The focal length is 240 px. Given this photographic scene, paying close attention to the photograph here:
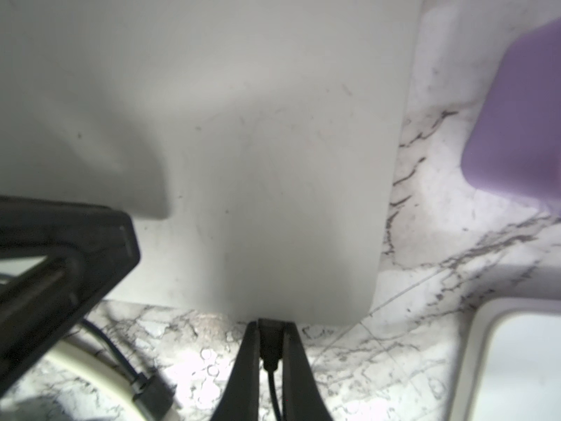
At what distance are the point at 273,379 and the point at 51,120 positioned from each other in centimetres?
11.4

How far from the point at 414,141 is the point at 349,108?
0.026m

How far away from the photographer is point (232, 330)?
0.097 meters

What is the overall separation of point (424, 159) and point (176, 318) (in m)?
0.108

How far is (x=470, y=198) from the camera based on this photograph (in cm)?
8.4

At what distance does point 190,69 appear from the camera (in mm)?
69

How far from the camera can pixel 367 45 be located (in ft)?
0.226

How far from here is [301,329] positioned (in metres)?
0.096

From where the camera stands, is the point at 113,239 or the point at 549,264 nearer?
the point at 113,239

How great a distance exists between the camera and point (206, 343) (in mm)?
98

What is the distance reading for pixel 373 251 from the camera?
8.3cm

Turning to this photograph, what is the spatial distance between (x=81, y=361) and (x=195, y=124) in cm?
10.3

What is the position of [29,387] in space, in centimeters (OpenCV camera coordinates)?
(-11.4, 7.5, 10.4)

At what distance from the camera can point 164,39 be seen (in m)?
0.067

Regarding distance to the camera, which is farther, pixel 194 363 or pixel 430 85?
pixel 194 363

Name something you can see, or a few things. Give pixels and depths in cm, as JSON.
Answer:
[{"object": "laptop", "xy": [234, 109], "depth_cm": 7.1}, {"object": "small black charger plug", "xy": [270, 341], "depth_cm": 9.0}]

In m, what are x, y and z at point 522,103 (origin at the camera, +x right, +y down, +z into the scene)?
(0.065, -0.027, 0.065)
